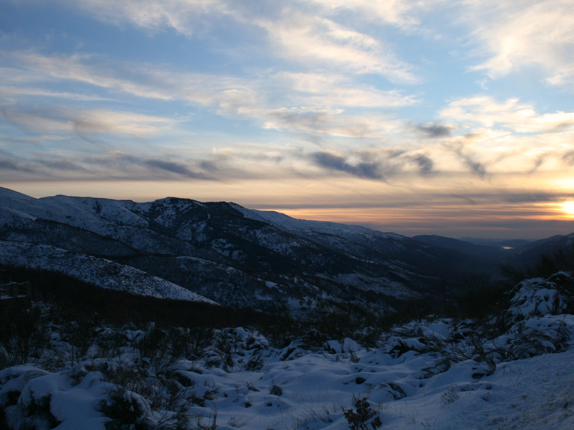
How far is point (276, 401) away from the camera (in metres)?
4.98

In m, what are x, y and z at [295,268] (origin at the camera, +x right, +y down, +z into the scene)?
(1.96, 11.72, 69.45)

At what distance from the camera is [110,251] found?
185 feet

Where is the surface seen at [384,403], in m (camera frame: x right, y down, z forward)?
(1.37, 2.66, 4.44)

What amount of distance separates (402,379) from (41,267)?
114ft

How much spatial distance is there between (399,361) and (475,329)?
9.79 feet

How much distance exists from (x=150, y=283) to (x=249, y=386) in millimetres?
29105

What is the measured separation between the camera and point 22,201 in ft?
248

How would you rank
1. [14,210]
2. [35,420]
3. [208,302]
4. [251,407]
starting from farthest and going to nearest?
1. [14,210]
2. [208,302]
3. [251,407]
4. [35,420]

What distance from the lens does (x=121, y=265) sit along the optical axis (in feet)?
110

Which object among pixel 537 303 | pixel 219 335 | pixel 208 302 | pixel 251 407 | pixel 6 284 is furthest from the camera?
pixel 208 302

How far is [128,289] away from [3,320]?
72.7ft

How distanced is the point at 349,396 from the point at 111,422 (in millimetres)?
3348

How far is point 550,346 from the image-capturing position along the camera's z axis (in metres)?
4.85

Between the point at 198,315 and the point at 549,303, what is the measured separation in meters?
18.5

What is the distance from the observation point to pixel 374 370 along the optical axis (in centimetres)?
615

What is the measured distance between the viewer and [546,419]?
2789 millimetres

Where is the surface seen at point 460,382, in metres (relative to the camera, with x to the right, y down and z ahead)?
(2.50, 2.41, 4.52)

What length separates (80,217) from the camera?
72.3 metres

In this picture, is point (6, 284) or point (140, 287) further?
point (140, 287)

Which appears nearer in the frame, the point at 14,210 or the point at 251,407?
the point at 251,407

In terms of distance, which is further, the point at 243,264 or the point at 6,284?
the point at 243,264

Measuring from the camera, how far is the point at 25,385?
3.64 meters
